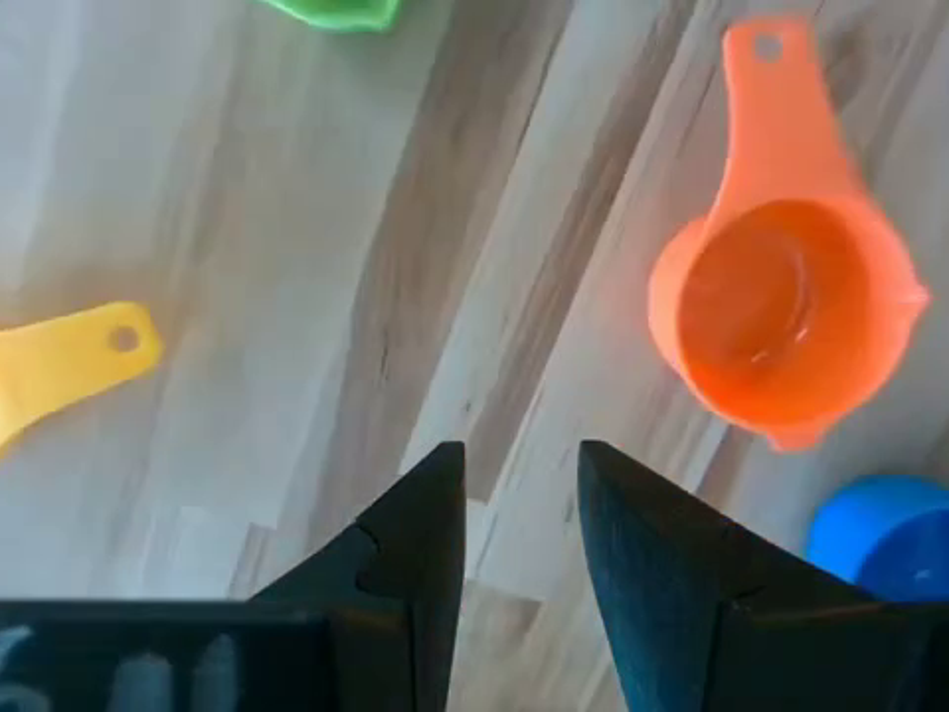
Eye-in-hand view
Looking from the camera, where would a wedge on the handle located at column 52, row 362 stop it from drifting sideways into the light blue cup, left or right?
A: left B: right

B

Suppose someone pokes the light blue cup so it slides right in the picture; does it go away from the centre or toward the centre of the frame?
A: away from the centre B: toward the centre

A

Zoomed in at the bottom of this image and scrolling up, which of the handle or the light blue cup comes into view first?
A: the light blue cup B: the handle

A

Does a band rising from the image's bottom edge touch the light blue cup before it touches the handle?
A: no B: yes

B

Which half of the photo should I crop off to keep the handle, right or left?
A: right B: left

A

